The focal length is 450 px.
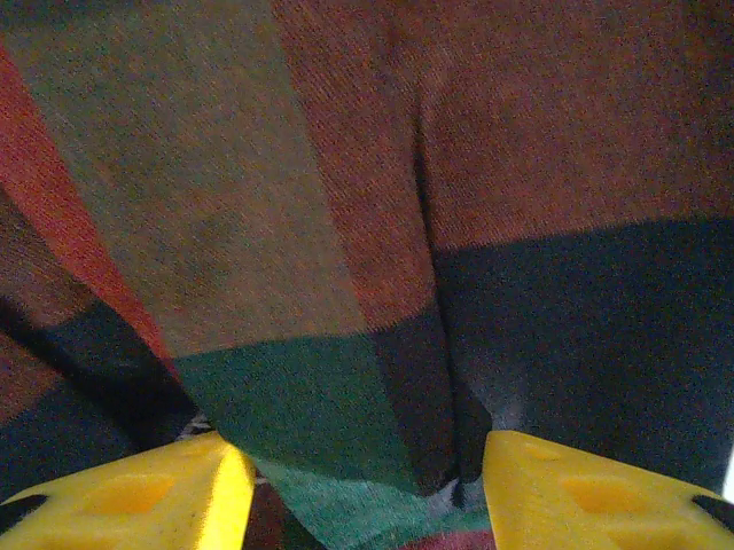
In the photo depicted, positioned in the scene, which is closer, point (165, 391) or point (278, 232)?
point (278, 232)

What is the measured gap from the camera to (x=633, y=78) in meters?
0.072

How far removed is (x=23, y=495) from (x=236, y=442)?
0.031m

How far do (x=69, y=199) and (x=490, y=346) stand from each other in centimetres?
7.5

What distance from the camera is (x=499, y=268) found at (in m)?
0.080

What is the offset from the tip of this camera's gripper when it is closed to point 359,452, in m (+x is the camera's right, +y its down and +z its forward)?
(-0.002, -0.004, -0.010)

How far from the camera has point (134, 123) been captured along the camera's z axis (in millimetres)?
61

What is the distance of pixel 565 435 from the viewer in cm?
9.6

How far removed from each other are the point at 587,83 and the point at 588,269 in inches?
1.24

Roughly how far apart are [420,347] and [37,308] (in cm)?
6.5

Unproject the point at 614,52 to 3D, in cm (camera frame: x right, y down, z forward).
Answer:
(3.9, -3.6, 7.1)

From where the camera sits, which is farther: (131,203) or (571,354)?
(571,354)

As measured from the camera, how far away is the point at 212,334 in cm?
7.2

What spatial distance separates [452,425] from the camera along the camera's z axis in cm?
9.1

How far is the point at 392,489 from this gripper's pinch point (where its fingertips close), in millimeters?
9

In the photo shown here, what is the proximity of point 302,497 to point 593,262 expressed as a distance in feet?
0.238

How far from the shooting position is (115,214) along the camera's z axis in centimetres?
6.5

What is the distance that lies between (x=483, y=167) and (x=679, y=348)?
55 mm

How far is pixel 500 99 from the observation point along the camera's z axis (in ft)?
0.239

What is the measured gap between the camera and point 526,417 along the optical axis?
0.308 ft

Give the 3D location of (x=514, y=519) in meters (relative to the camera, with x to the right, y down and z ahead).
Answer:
(0.025, 0.041, 0.076)

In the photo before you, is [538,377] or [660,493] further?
[538,377]

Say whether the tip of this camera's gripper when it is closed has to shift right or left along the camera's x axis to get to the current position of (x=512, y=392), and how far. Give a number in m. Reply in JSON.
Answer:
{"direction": "right", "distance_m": 0.029}

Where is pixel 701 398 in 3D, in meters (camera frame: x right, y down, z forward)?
(0.069, 0.025, 0.092)
